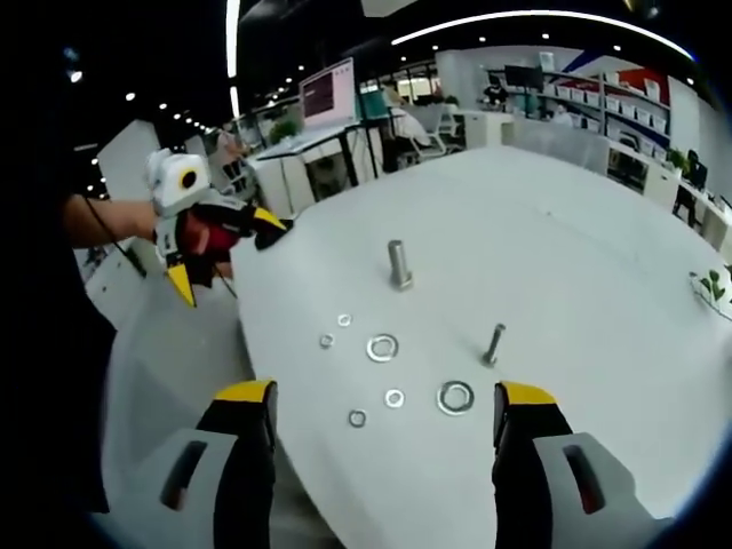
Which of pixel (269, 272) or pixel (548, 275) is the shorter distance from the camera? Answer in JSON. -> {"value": "pixel (548, 275)"}
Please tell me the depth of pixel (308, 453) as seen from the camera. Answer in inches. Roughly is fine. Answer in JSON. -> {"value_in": 7}
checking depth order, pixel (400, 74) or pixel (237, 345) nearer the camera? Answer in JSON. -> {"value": "pixel (237, 345)"}
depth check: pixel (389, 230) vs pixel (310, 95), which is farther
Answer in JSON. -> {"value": "pixel (310, 95)"}
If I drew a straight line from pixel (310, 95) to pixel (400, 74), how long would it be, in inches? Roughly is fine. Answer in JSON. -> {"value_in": 124}
